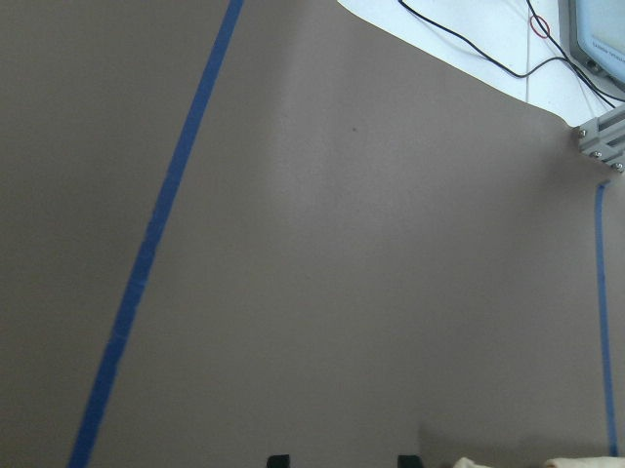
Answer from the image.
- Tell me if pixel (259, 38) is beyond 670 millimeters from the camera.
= no
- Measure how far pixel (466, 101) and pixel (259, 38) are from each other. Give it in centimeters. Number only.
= 20.4
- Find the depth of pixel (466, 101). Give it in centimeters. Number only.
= 43.3
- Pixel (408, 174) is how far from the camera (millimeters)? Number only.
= 381
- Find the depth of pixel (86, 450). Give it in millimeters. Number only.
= 241
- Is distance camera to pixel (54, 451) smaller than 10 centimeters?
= no
